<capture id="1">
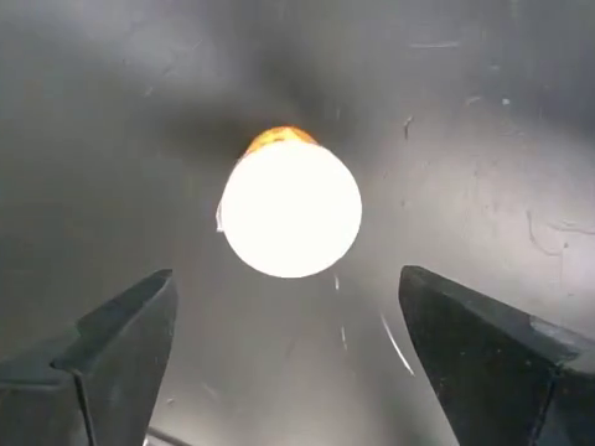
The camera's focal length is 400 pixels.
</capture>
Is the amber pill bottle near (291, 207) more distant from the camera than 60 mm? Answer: yes
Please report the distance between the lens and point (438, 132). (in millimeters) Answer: 188
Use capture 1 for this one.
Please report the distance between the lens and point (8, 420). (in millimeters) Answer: 41
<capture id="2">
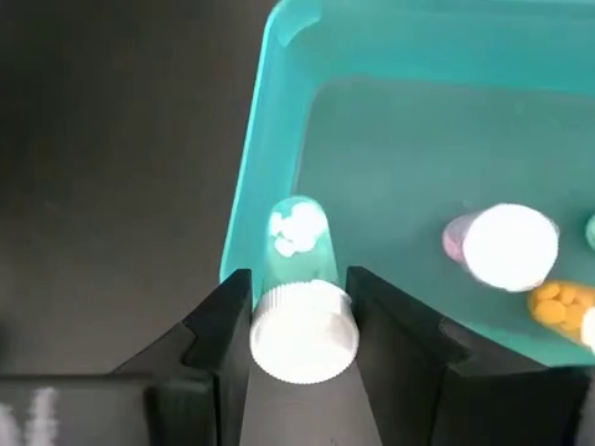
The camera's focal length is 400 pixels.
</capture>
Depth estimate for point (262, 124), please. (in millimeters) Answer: 148
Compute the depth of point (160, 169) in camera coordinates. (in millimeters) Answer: 212
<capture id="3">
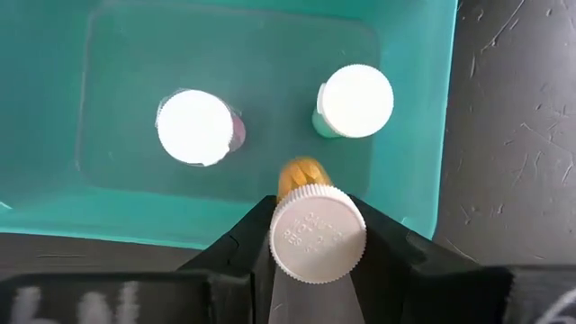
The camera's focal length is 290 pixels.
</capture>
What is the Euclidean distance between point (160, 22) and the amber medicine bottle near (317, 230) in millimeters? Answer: 147
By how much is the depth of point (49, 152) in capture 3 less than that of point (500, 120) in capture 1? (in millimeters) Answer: 39
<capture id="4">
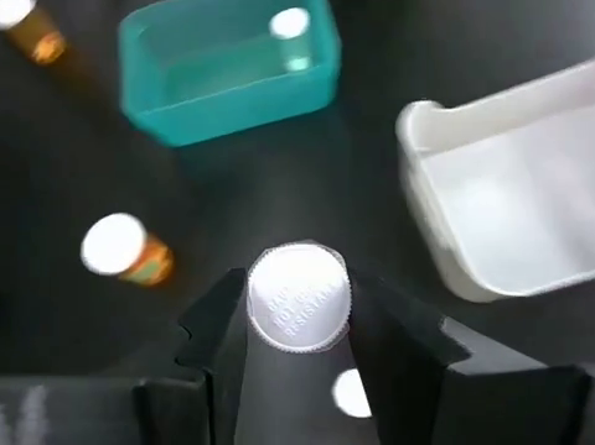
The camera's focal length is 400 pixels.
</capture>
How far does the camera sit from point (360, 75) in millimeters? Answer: 385
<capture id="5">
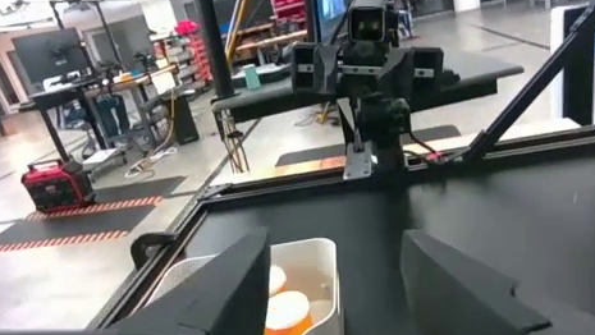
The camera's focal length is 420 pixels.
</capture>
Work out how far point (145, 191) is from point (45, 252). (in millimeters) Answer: 886
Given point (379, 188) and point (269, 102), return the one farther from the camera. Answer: point (269, 102)
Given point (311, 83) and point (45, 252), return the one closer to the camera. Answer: point (311, 83)
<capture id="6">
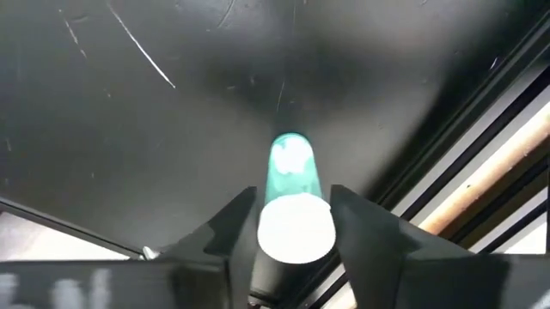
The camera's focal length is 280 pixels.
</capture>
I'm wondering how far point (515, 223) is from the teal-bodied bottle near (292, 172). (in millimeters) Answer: 120
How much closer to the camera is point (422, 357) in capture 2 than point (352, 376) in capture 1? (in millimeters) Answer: 173
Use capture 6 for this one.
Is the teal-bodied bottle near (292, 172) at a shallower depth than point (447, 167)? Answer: yes
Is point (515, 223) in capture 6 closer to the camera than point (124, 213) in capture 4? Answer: yes
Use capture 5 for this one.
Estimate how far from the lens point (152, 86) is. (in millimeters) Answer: 4292
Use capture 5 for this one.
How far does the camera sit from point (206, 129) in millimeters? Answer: 4621
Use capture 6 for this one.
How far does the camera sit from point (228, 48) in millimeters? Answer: 126
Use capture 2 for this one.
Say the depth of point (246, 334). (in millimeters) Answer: 84
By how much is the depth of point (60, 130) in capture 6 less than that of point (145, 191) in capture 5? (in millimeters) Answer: 3319
